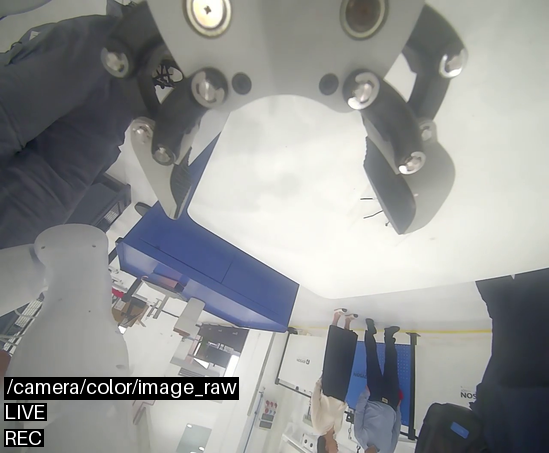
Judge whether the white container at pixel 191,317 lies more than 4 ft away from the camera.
No.
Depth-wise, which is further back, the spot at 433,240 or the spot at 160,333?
The spot at 160,333.
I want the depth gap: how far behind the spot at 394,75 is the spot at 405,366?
~7.9 ft.
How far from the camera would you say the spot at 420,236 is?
~1.3 ft.
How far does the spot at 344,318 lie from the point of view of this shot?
~10.1 ft.
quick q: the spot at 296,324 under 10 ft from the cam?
No.
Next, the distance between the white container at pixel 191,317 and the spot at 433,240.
~3.0 ft.
